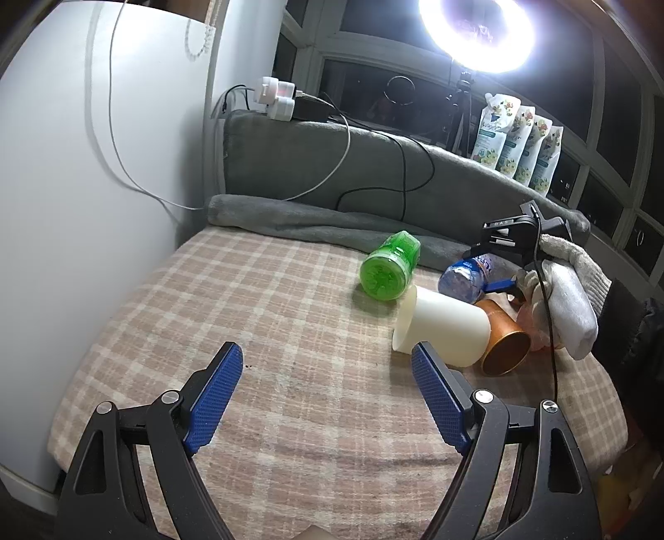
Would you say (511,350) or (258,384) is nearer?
(258,384)

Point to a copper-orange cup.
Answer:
(504, 345)

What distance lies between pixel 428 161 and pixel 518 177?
37.2cm

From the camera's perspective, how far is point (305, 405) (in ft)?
0.668

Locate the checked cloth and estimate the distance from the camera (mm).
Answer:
(270, 332), 263 mm

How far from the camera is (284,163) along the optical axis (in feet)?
1.368

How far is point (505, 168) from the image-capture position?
19.67 inches

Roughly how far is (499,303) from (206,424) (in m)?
0.474

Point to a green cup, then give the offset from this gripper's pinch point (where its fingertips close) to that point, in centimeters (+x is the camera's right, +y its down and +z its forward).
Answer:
[390,266], offset (7.8, -4.7, 17.8)

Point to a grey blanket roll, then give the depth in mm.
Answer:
[332, 224], 431 mm

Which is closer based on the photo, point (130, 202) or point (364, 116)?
point (130, 202)

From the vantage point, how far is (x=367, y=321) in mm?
305

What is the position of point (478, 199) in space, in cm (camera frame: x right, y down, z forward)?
(27.5, -14.1, 39.4)

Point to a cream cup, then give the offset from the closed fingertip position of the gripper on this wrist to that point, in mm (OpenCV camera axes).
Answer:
(444,328), offset (115, 16, 98)

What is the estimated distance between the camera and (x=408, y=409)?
0.693 ft

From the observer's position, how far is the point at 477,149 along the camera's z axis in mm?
516

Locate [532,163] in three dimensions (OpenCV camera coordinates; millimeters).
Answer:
(535, -295, 458)

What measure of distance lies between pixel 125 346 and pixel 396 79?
1289mm

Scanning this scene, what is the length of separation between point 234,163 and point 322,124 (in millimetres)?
178

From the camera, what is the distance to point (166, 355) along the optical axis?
0.210m

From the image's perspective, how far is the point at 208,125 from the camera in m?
0.388

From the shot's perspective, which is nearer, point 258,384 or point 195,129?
point 258,384
